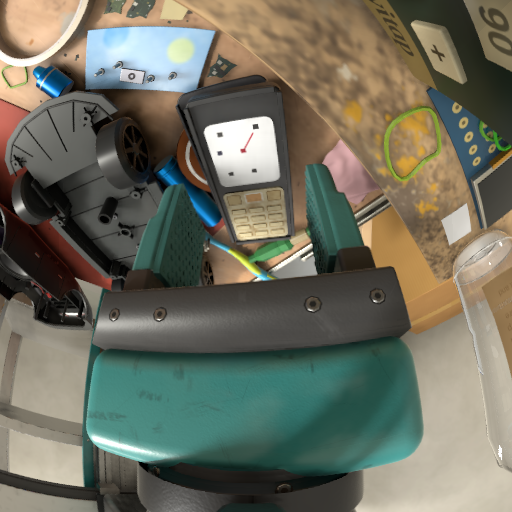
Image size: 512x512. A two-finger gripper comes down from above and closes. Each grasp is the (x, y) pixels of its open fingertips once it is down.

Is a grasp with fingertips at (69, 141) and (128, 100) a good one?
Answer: No

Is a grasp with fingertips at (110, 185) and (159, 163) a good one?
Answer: Yes

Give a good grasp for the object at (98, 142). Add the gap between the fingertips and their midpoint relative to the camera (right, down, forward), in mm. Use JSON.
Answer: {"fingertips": [[97, 169], [151, 146]], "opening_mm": 37, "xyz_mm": [-71, -52, 114]}

